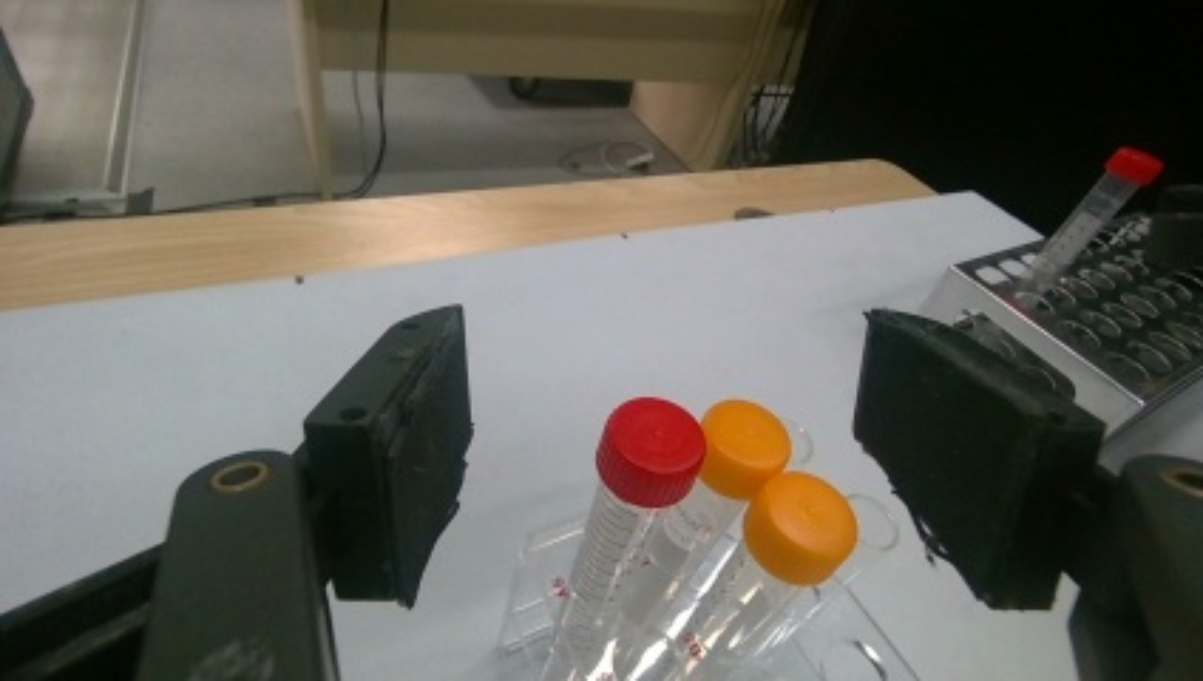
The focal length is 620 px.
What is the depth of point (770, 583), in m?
0.13
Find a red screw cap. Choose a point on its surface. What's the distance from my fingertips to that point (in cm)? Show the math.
Where the fingertips would meet: at (655, 351), depth ≈ 11.2 cm
Red screw cap: at (653, 441), depth ≈ 12.1 cm
Ahead = object depth - fingertip depth = 12.1 - 11.2 = 0.9 cm
Right of the fingertips ≈ 0.1 cm
Down from the fingertips ≈ 1.8 cm
Total distance = √(ahead² + right² + down²) = √(0.9² + 0.1² + 1.8²) = 2.0 cm
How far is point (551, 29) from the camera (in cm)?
148.5
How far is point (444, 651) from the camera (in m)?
0.20
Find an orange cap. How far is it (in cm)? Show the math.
Position in the image: (798, 517)
Edge pixels: (761, 566), (836, 491)
Span in the image = √((836 - 761)² + (566 - 491)²) = 106 px
Real span ≈ 2.2 cm
Depth = focal length · real span / span in the image = 620 · 2.2 / 106 = 12.9 cm
